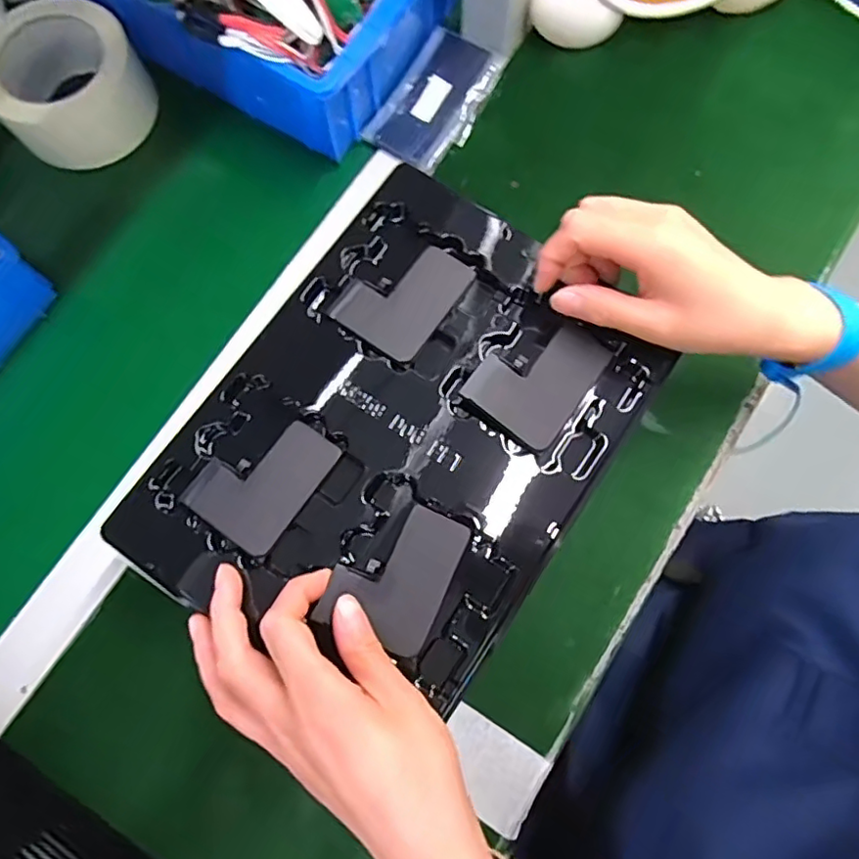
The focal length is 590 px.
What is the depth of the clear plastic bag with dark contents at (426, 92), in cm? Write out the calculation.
Endpoints: (470, 41), (401, 159)
Actual span ≈ 10.6 cm
Span in pixels = √((470 − 401)² + (159 − 41)²) = 137 px
Distance from the camera = focal length × actual span / span in pixels = 590 × 10.6 / 137 = 45.6 cm
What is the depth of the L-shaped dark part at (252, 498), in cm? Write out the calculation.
Endpoints: (302, 421), (219, 532)
Actual span ≈ 7.9 cm
Span in pixels = √((302 − 219)² + (532 − 421)²) = 139 px
Distance from the camera = focal length × actual span / span in pixels = 590 × 7.9 / 139 = 33.5 cm
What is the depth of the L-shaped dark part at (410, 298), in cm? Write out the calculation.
Endpoints: (437, 248), (365, 341)
Actual span ≈ 7.3 cm
Span in pixels = √((437 − 365)² + (341 − 248)²) = 118 px
Distance from the camera = focal length × actual span / span in pixels = 590 × 7.3 / 118 = 36.5 cm
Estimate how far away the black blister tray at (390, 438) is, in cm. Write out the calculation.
Endpoints: (513, 226), (249, 624)
Actual span ≈ 27.4 cm
Span in pixels = √((513 − 249)² + (624 − 226)²) = 478 px
Distance from the camera = focal length × actual span / span in pixels = 590 × 27.4 / 478 = 33.8 cm
